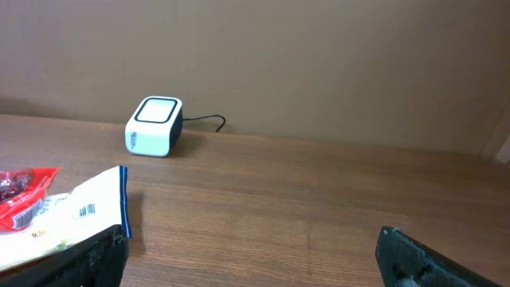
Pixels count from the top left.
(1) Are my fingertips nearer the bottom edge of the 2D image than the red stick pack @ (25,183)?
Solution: yes
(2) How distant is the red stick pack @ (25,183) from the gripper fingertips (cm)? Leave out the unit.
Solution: 35.4
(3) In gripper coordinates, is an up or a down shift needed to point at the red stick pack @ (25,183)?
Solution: down
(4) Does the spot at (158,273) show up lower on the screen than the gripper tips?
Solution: yes
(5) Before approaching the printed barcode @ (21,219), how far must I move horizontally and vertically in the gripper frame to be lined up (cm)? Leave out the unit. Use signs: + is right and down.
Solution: [-25.0, 12.0]
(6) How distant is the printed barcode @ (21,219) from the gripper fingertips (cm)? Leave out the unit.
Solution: 31.3
